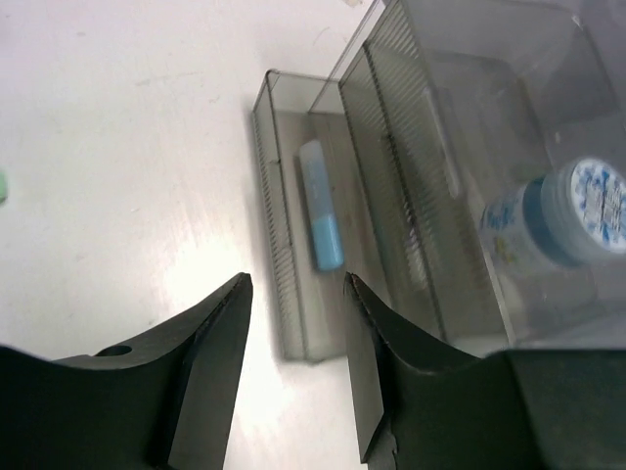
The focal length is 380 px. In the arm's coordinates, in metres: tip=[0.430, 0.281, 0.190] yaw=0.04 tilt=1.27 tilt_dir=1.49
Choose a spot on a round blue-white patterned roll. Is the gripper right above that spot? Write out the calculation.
Round blue-white patterned roll: at (586, 201)
Spot straight below the gripper: (223, 333)
Offset right in the picture ≈ 0.176 m
Offset up in the picture ≈ 0.065 m
Picture right, in the arm's axes = (cos(yaw), sin(yaw)) = (cos(0.04), sin(0.04)) = (0.999, 0.040)
Picture up, in the arm's axes = (-sin(yaw), cos(yaw)) = (-0.040, 0.999)
Move = offset right * picture right + offset up * picture up = 0.176 * (0.999, 0.040) + 0.065 * (-0.040, 0.999) = (0.173, 0.072) m
New position = tip + move = (0.430, 0.281) + (0.173, 0.072) = (0.603, 0.353) m
Distance to move = sqrt(0.173^2 + 0.072^2) = 0.187 m
Lined up (within 0.02 m)? 0.187 >= 0.02, so no
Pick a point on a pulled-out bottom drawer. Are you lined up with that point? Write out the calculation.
Pulled-out bottom drawer: at (266, 166)
Spot straight below the gripper: (223, 333)
Offset right in the picture ≈ 0.021 m
Offset up in the picture ≈ 0.140 m
Picture right, in the arm's axes = (cos(yaw), sin(yaw)) = (cos(0.04), sin(0.04)) = (0.999, 0.040)
Picture up, in the arm's axes = (-sin(yaw), cos(yaw)) = (-0.040, 0.999)
Move = offset right * picture right + offset up * picture up = 0.021 * (0.999, 0.040) + 0.140 * (-0.040, 0.999) = (0.015, 0.141) m
New position = tip + move = (0.430, 0.281) + (0.015, 0.141) = (0.445, 0.422) m
Distance to move = sqrt(0.015^2 + 0.141^2) = 0.142 m
Lined up (within 0.02 m)? 0.142 >= 0.02, so no
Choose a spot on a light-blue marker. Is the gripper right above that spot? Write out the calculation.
Light-blue marker: at (322, 220)
Spot straight below the gripper: (223, 333)
Offset right in the picture ≈ 0.071 m
Offset up in the picture ≈ 0.095 m
Picture right, in the arm's axes = (cos(yaw), sin(yaw)) = (cos(0.04), sin(0.04)) = (0.999, 0.040)
Picture up, in the arm's axes = (-sin(yaw), cos(yaw)) = (-0.040, 0.999)
Move = offset right * picture right + offset up * picture up = 0.071 * (0.999, 0.040) + 0.095 * (-0.040, 0.999) = (0.067, 0.098) m
New position = tip + move = (0.430, 0.281) + (0.067, 0.098) = (0.497, 0.379) m
Distance to move = sqrt(0.067^2 + 0.098^2) = 0.119 m
Lined up (within 0.02 m)? 0.119 >= 0.02, so no
